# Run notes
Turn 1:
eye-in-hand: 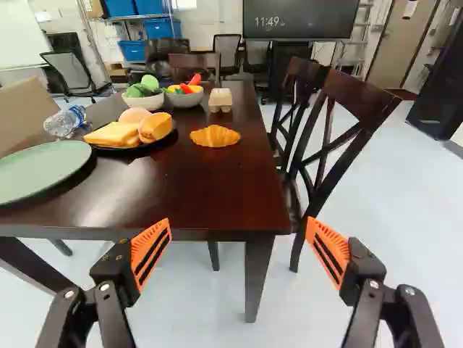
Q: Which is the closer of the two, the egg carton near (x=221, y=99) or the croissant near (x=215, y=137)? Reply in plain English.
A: From the camera's viewpoint, the closer of the egg carton near (x=221, y=99) and the croissant near (x=215, y=137) is the croissant.
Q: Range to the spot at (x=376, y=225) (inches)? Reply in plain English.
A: The spot at (x=376, y=225) appears at a camera distance of 43.7 inches.
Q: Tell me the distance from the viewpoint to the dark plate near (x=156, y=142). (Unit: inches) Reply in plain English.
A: By my estimate, the dark plate near (x=156, y=142) is 20.0 inches from the camera.
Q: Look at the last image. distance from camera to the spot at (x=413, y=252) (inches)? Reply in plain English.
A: The scene depth at the spot at (x=413, y=252) is 37.8 inches.
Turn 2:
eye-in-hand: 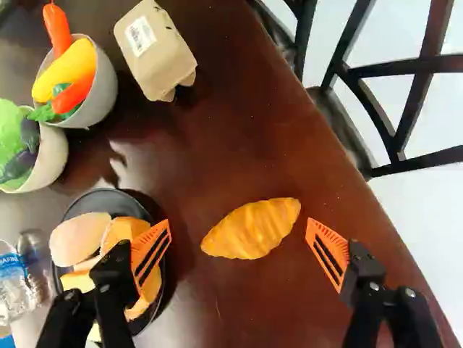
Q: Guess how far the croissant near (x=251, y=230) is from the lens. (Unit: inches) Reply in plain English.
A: From where the picture was taken, the croissant near (x=251, y=230) is about 8.2 inches away.
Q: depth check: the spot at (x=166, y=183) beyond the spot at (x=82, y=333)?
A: Yep.
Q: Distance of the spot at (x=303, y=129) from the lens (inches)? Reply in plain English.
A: The spot at (x=303, y=129) sits 9.8 inches from the camera.
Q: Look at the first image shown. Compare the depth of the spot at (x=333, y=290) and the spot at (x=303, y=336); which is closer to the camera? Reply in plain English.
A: Of the spot at (x=333, y=290) and the spot at (x=303, y=336), the one in front from the camera's view is the spot at (x=303, y=336).
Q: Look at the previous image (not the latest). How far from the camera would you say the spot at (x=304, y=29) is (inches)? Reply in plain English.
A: The distance from the camera to the spot at (x=304, y=29) comes out to 105.9 inches.
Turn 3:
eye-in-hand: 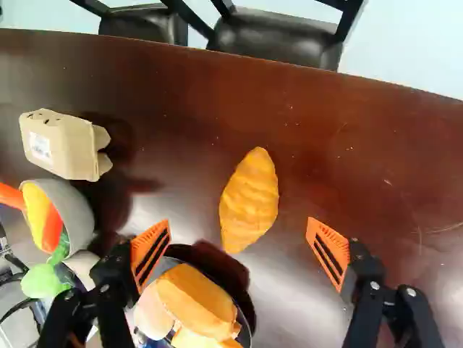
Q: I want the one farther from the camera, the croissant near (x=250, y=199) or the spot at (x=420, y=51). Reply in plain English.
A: Of the croissant near (x=250, y=199) and the spot at (x=420, y=51), the camera is farther from the spot at (x=420, y=51).
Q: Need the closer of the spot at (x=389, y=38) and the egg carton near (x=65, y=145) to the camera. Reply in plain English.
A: Between the spot at (x=389, y=38) and the egg carton near (x=65, y=145), the one that comes first in depth is the egg carton near (x=65, y=145).
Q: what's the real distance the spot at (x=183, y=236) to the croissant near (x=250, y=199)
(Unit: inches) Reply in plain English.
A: From the spot at (x=183, y=236) to the croissant near (x=250, y=199) it is 6.7 inches.
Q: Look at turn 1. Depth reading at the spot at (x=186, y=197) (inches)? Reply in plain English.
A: The scene depth at the spot at (x=186, y=197) is 13.5 inches.
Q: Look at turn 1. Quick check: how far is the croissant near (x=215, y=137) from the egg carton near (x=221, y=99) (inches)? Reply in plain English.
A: As the crow flies, the croissant near (x=215, y=137) to the egg carton near (x=221, y=99) is 11.3 inches.
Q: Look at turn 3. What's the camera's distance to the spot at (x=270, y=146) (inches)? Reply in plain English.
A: The spot at (x=270, y=146) is at a depth of 8.0 inches.
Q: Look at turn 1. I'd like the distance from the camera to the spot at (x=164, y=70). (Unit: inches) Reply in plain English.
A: The scene depth at the spot at (x=164, y=70) is 107.2 inches.
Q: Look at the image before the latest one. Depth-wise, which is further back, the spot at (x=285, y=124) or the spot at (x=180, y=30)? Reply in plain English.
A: Comparing the spot at (x=285, y=124) with the spot at (x=180, y=30), the object at greater depth is the spot at (x=180, y=30).
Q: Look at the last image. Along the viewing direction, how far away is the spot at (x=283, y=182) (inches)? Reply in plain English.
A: From the lens, the spot at (x=283, y=182) is about 8.3 inches away.
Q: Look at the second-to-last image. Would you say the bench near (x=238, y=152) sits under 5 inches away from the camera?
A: Nope.
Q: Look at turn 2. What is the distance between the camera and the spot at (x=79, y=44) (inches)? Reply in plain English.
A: From the lens, the spot at (x=79, y=44) is about 11.0 inches away.
